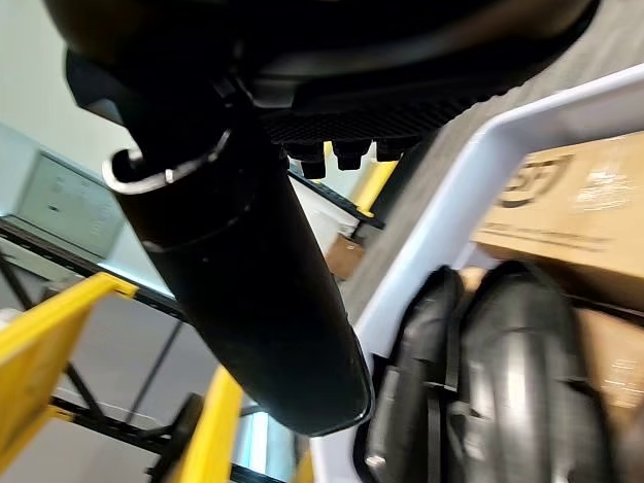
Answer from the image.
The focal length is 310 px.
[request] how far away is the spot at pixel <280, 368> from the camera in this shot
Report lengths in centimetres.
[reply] about 7.1 centimetres
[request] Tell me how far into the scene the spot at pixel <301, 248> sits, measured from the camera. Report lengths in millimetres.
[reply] about 65 millimetres
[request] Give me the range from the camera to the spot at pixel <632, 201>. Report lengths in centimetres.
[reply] about 26.0 centimetres
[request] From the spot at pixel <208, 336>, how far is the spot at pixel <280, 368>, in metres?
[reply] about 0.018 metres
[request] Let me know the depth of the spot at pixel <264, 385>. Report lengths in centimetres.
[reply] about 7.4 centimetres
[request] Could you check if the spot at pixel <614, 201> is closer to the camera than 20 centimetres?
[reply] nope
